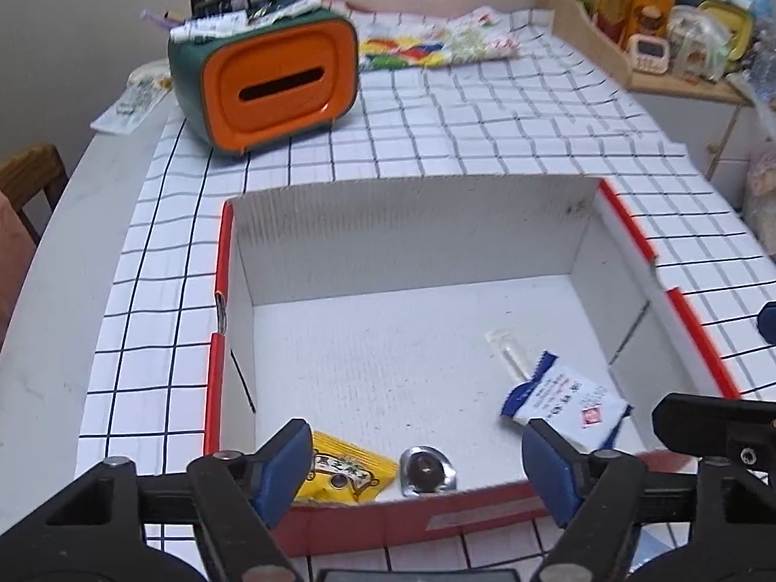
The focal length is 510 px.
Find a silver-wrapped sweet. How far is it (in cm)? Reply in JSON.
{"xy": [426, 470], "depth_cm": 31.3}
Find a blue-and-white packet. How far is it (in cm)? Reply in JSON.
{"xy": [565, 400], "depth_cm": 32.8}
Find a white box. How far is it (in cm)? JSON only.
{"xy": [409, 236], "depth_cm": 38.0}
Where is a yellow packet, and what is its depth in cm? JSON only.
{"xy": [347, 473], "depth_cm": 29.0}
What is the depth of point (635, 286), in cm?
33.4
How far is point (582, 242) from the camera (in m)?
0.411
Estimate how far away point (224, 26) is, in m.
0.456
